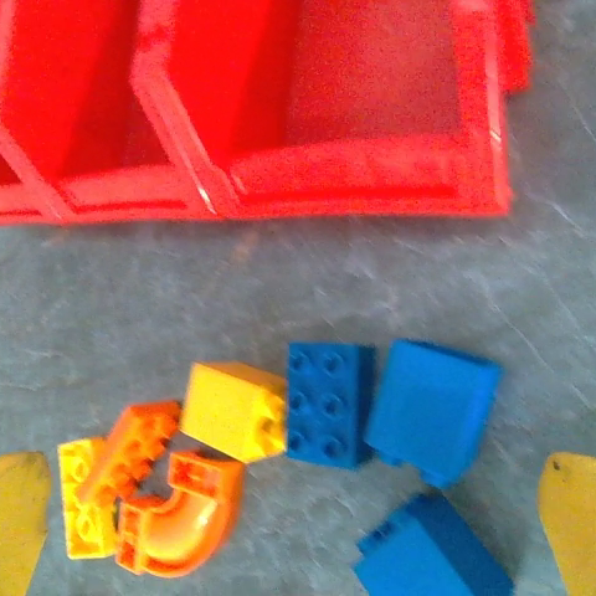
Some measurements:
If the frame stays fixed, which way must the picture move to put the orange curve in the centre, right or left?
Answer:
right
If the photo were flipped vertically, which side would the orange curve be on, left or right?
Answer:
left
In a left-right flipped copy of this picture, which side would the yellow cube at (x=236, y=412) be on relative to the studded blue brick at (x=330, y=404), left or right?
Answer:
right
Which side of the studded blue brick at (x=330, y=404) is the inner side, facing the yellow cube at (x=236, y=412), in the image, left or right?
Answer:
left
